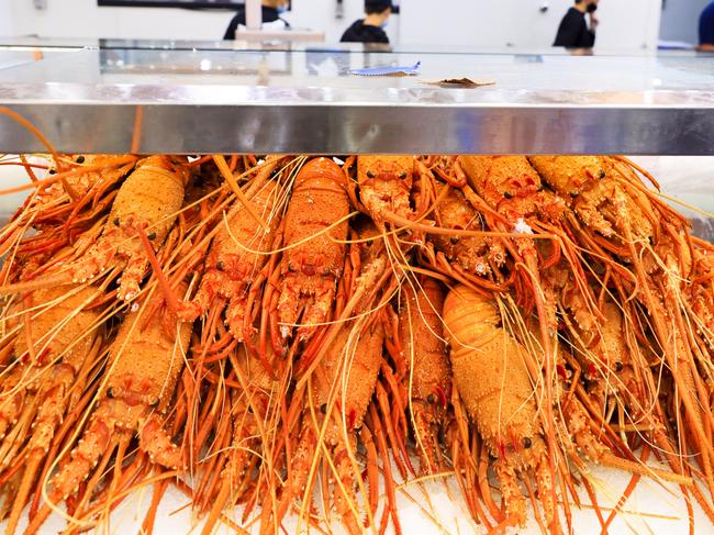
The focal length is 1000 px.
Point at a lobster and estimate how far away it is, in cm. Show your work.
Pixel: (313, 246)
Opposite edges: (300, 338), (326, 158)
Apparent size = √((326 − 300)² + (338 − 158)²) = 182 px
Actual size ≈ 27.4 cm
Distance = focal length × actual size ÷ apparent size = 1000 × 27.4 ÷ 182 = 150.5 cm
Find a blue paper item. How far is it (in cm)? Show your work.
Pixel: (388, 70)
Opposite edges: (349, 71), (417, 69)
Apparent size = √((417 − 349)² + (71 − 69)²) = 68 px
Actual size ≈ 9.2 cm
Distance = focal length × actual size ÷ apparent size = 1000 × 9.2 ÷ 68 = 135.3 cm
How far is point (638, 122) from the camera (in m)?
1.122
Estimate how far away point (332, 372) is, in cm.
143.0
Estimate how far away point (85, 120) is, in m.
1.089
